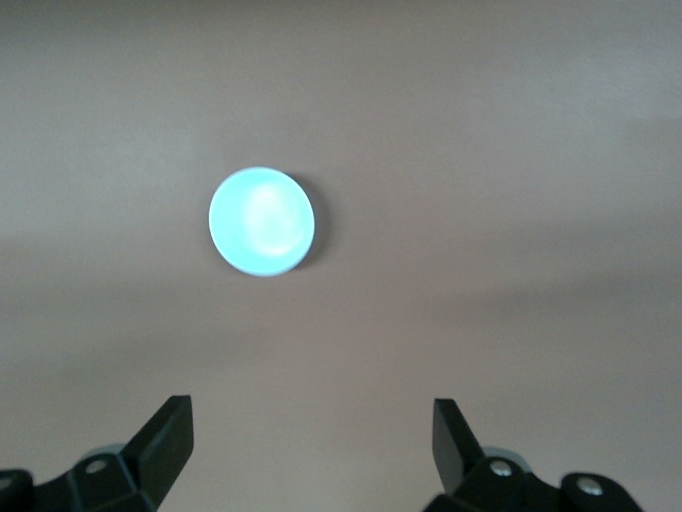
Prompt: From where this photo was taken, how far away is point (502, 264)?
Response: approximately 19.6 inches

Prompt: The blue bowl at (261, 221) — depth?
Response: approximately 19.7 inches

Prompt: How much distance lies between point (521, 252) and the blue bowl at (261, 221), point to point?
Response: approximately 12.4 inches

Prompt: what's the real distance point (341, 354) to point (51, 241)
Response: approximately 15.8 inches

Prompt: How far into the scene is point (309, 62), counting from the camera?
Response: approximately 18.3 inches

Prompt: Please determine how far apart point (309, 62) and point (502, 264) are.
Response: approximately 12.9 inches

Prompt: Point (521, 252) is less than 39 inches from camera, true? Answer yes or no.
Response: yes

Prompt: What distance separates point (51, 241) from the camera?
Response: approximately 20.7 inches

